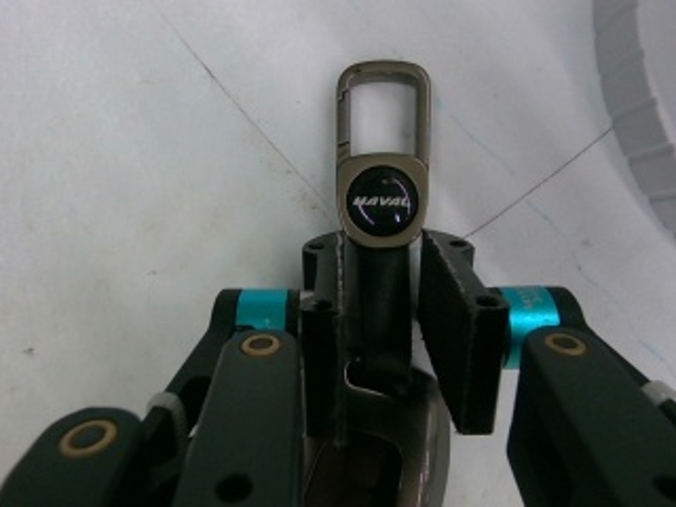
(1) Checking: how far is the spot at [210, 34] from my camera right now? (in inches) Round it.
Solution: 4 in
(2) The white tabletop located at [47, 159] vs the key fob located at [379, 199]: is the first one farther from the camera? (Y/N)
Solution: Y
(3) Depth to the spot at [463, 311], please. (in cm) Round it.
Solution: 7 cm
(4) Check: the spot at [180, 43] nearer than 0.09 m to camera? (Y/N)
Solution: N
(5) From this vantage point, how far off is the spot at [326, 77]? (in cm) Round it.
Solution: 11 cm
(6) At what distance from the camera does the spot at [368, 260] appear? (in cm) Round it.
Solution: 9 cm
